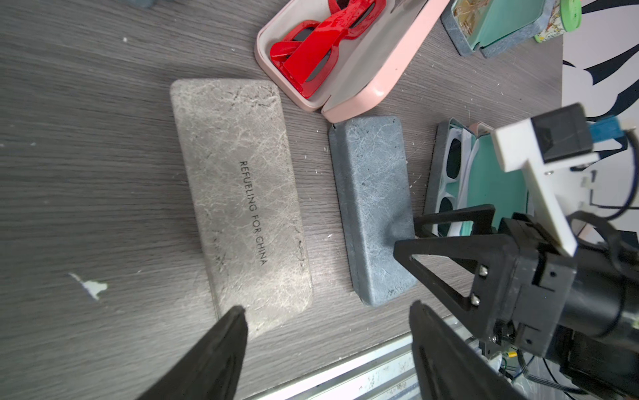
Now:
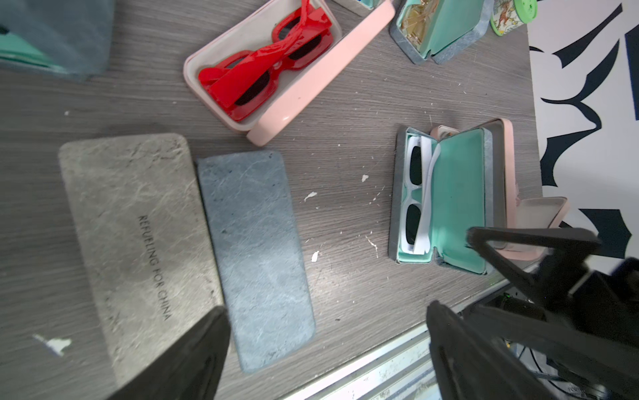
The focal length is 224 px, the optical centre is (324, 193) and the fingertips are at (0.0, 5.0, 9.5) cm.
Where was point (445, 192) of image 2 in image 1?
[479, 190]
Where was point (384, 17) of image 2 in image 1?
out of view
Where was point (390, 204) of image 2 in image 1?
[424, 193]
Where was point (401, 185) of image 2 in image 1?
[439, 176]
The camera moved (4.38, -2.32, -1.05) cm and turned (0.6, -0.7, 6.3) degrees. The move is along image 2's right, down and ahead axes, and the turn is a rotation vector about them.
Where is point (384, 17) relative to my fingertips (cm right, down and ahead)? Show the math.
Same point in image 1: out of view, so can't triangulate
Estimated depth ≈ 18.6 cm
Right of the camera ≈ 5.0 cm
Down from the camera ≈ -13.7 cm
Offset = (right, down, depth) - fingertips = (5.0, -13.7, 18.6) - (0.0, 5.0, 9.5) = (5.0, -18.7, 9.1) cm
Is that point where the fingertips would close? no
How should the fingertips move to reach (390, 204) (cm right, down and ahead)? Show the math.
Same point in image 1: (424, 193)
Lens distortion: small
Without the rotation = (424, 193) rotated by (-0.6, 0.7, -6.3) degrees = (427, 184)
Parallax in x = 427 - 390 = 37 px
Pixels from centre = 427 - 324 = 103 px
Depth = (focal length · move right - pixels from centre · move ahead) / parallax = (224 · 4.38 - 103 · (-1.05)) / 37 = (981.12 - (-108.15)) / 37 = 1089.27 / 37 = 29.4 cm
Right of the camera = (x - centre x) · depth / focal length = (390 - 324) · 29.4 / 224 = 8.7 cm
Down from the camera = (y - centre y) · depth / focal length = (204 - 193) · 29.4 / 224 = 1.4 cm
Offset = (right, down, depth) - fingertips = (8.7, 1.4, 29.4) - (0.0, 5.0, 9.5) = (8.7, -3.6, 19.9) cm
Is that point where the fingertips would close? no
